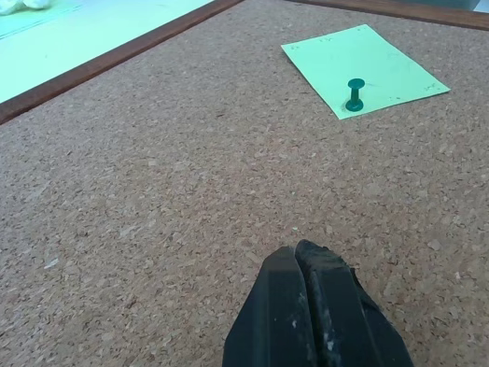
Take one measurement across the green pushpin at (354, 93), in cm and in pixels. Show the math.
Real span ≈ 1.4 cm
Edges: (354, 111), (355, 79)
Span in the image = √((355 - 354)² + (111 - 79)²) = 32 px
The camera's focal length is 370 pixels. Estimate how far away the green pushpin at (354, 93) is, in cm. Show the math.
Distance = focal length × real span / span in the image = 370 × 1.4 / 32 = 16.2 cm
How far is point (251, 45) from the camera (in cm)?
21.8
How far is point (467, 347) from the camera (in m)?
0.088
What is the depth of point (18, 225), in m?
0.134
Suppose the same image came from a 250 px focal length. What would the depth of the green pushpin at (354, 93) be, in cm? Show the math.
Distance = focal length × real span / span in the image = 250 × 1.4 / 32 = 10.9 cm
